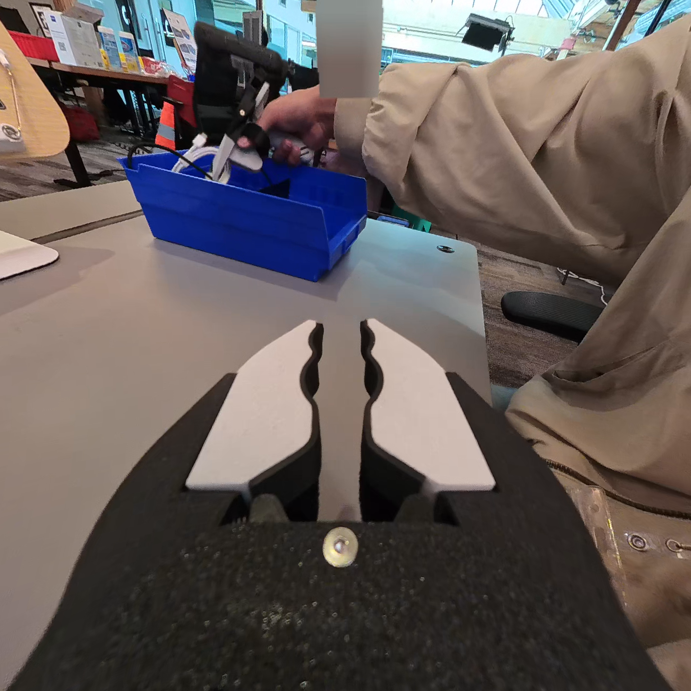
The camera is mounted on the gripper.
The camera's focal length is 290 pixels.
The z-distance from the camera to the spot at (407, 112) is 31.6 cm.
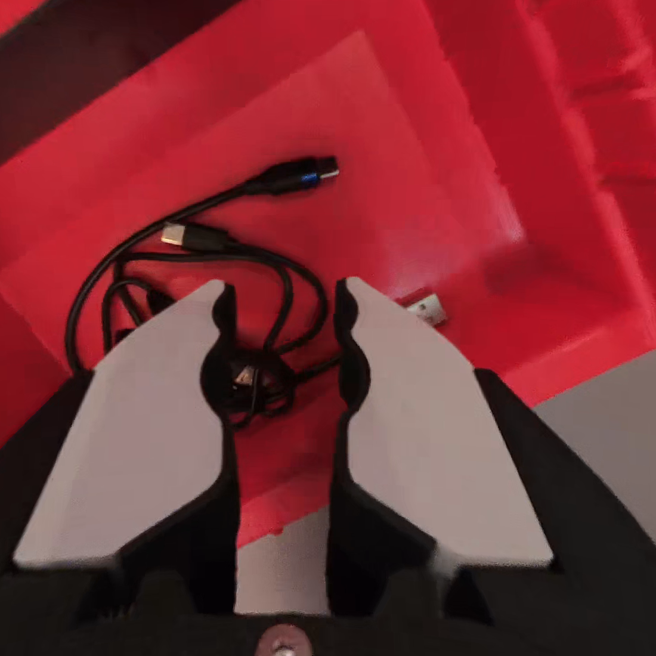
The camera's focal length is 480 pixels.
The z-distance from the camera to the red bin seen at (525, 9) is 11.7 cm.
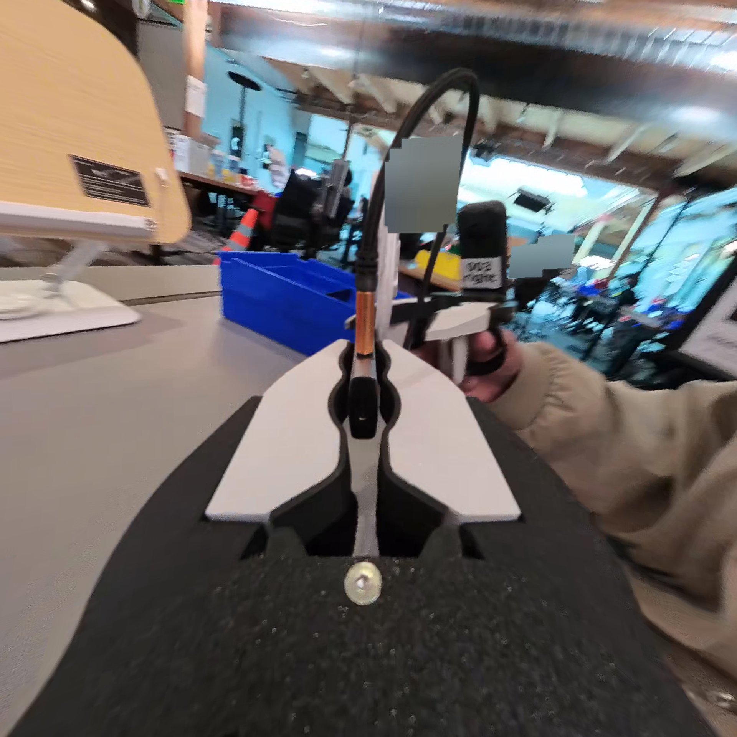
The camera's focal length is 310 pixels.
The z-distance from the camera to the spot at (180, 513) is 6.3 cm.
